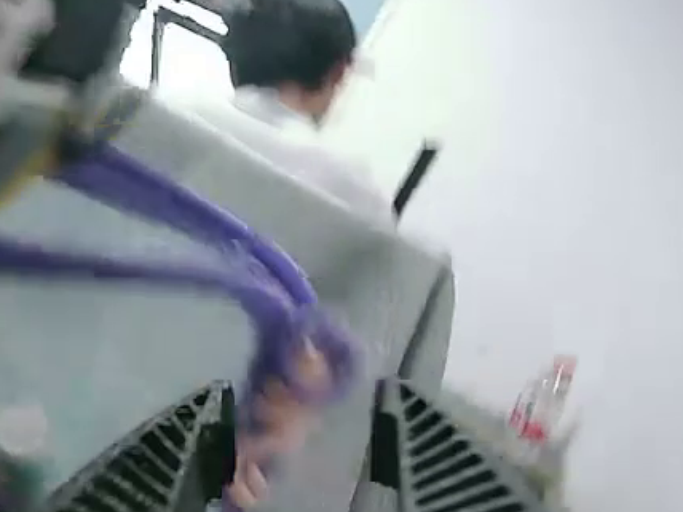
Q1. Which lies at the greater depth: the point at (629, 139) or the point at (619, 453)?
A1. the point at (629, 139)

Q2. How much extra distance from the camera does the point at (359, 7) have compared with the point at (599, 410)?
A2. 0.39 meters

Q3. Give the range difference of the point at (466, 292) relative to the point at (131, 319).
A3. 1.58 meters

Q4. How far back from the lens is the point at (503, 224)?
A4. 2.17 meters

